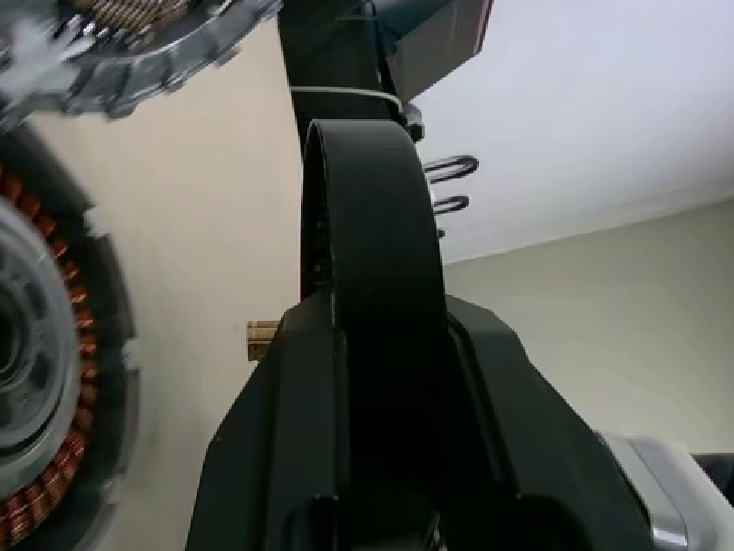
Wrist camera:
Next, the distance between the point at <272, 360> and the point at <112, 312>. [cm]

9.6cm

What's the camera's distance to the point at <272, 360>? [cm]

7.2cm

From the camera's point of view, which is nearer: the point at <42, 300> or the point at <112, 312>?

The point at <42, 300>

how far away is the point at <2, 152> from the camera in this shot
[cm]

11.9cm

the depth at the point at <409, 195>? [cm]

8.6cm

